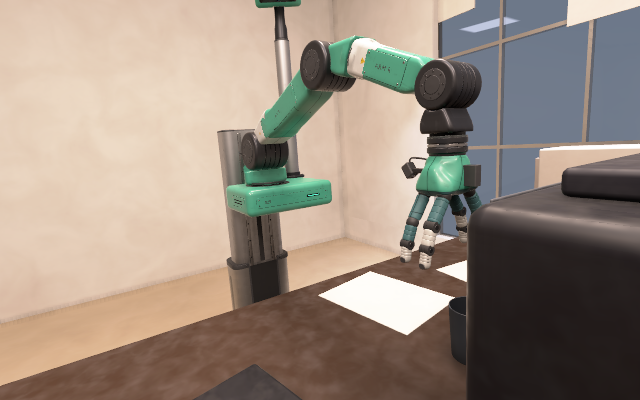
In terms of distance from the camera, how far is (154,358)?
64.1 cm

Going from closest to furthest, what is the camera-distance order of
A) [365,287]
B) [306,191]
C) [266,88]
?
[365,287] → [306,191] → [266,88]

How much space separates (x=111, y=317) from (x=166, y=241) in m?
0.77

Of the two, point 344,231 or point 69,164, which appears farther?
point 344,231

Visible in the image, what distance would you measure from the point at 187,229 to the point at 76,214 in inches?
33.66

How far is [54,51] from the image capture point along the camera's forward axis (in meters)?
2.45

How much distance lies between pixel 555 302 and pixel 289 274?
2855 millimetres

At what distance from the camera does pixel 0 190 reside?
2.37m

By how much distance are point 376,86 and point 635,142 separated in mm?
2058

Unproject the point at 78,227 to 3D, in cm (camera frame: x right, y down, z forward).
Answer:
(-193.8, 22.1, 263.9)

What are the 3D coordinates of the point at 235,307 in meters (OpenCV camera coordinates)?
(-0.304, 0.387, 1.184)

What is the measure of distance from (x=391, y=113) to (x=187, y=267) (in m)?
2.44

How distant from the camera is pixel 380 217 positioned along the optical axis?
138.30 inches

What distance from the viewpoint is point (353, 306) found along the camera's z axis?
30.96 inches

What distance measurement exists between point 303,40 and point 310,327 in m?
3.46

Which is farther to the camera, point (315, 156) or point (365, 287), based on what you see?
point (315, 156)

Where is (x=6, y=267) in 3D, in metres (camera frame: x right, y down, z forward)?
(-2.316, 0.499, 2.430)

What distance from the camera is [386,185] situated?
132.52 inches

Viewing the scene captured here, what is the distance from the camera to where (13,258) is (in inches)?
96.29

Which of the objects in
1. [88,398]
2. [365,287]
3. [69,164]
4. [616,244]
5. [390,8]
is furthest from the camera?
[390,8]

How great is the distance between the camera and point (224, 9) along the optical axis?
306.8 cm

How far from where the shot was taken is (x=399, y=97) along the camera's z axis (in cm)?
305.4

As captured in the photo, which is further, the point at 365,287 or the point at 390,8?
the point at 390,8
